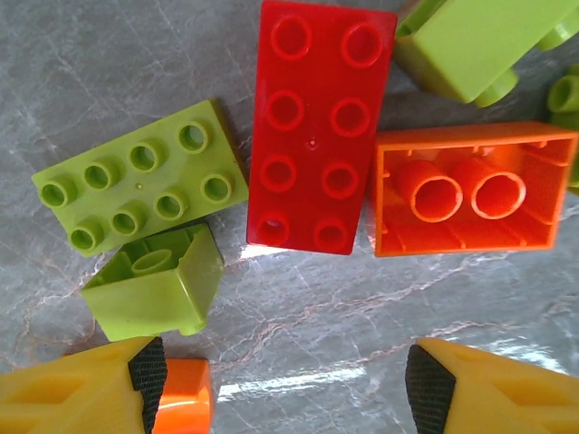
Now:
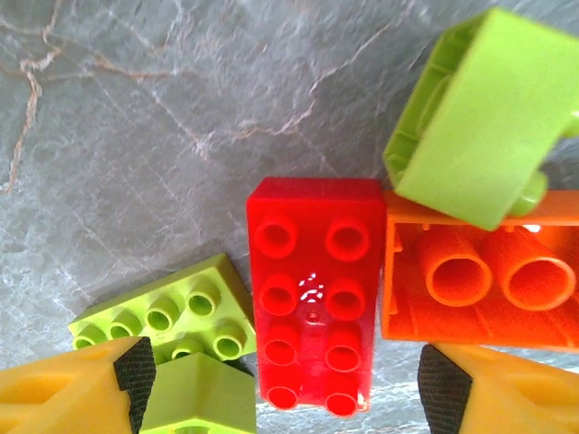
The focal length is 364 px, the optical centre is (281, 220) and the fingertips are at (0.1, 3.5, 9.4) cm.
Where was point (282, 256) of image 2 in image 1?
[296, 59]
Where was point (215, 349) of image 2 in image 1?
[201, 191]
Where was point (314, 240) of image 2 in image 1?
[329, 46]
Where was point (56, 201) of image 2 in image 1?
[26, 20]
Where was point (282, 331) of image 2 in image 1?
[284, 151]
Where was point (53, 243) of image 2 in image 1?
[17, 77]
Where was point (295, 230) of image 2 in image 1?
[311, 32]
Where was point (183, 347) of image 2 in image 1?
[166, 191]
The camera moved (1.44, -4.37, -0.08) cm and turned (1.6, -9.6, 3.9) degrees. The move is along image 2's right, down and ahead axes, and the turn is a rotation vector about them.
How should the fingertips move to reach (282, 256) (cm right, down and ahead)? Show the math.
In image 1: (296, 59)
Lens distortion: small
Without the rotation = (296, 59) rotated by (-1.6, 9.6, -3.9) degrees = (347, 65)
Disparity in y = 65 − 256 = -191 px
Pixels from centre = 65 − 220 = -155 px
Depth = (focal length × move down − pixels from centre × move ahead) / disparity = (364 × (-4.37) − (-155) × (-0.08)) / (-191) = (-1590.68 − 12.4) / (-191) = -1603.08 / (-191) = 8.4 cm
Right of the camera = (x − centre x) × depth / focal length = (282 − 281) × 8.4 / 364 = 0.0 cm
Down from the camera = (y − centre y) × depth / focal length = (256 − 220) × 8.4 / 364 = 0.8 cm
Offset = (right, down, depth) − fingertips = (0.0, 0.8, 8.4) − (0.1, 3.5, 9.4) = (-0.1, -2.7, -1.0) cm
Between the fingers? no
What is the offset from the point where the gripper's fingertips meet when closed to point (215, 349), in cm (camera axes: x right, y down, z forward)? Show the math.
In image 1: (201, 191)
Lens distortion: small
Without the rotation = (201, 191) rotated by (-1.6, 9.6, -3.9) degrees = (262, 205)
Disparity in y = 205 − 349 = -144 px
Pixels from centre = 205 − 220 = -15 px
Depth = (focal length × move down − pixels from centre × move ahead) / disparity = (364 × (-4.37) − (-15) × (-0.08)) / (-144) = (-1590.68 − 1.2) / (-144) = -1591.88 / (-144) = 11.1 cm
Right of the camera = (x − centre x) × depth / focal length = (215 − 281) × 11.1 / 364 = -2.0 cm
Down from the camera = (y − centre y) × depth / focal length = (349 − 220) × 11.1 / 364 = 3.9 cm
Offset = (right, down, depth) − fingertips = (-2.0, 3.9, 11.1) − (0.1, 3.5, 9.4) = (-2.1, 0.4, 1.7) cm
Between the fingers? maybe
